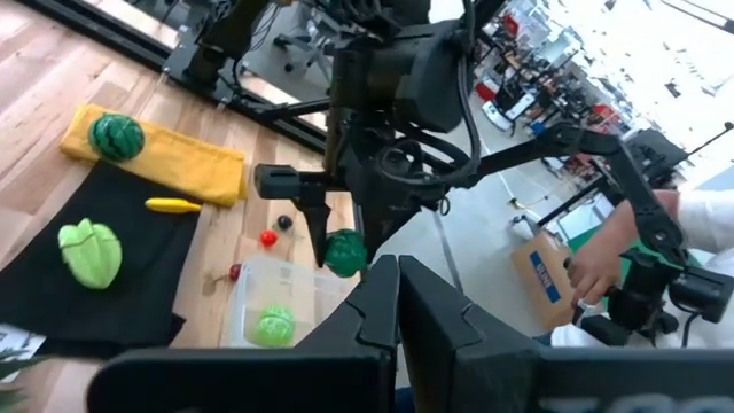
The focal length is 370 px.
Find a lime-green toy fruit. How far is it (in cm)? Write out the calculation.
Pixel: (90, 247)
Edge pixels: (76, 225), (110, 282)
Apparent size = √((110 − 76)² + (282 − 225)²) = 66 px
Physical size ≈ 7.1 cm
Depth = focal length × physical size / apparent size = 370 × 7.1 / 66 = 39.8 cm
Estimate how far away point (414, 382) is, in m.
0.08
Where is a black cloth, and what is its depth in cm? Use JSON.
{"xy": [118, 316], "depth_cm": 37.8}
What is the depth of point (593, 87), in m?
4.28
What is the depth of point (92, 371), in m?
0.35
